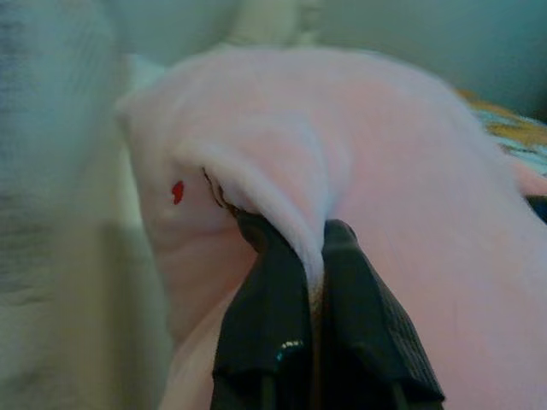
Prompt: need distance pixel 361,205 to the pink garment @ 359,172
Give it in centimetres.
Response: 1.6 cm

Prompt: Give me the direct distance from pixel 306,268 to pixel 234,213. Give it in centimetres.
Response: 2.9 cm

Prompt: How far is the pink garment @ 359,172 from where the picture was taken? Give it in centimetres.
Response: 12.6 cm

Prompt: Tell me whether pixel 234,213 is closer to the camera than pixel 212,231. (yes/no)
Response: yes

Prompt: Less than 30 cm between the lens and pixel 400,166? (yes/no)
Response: yes

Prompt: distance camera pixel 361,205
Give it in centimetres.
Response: 11.6 cm

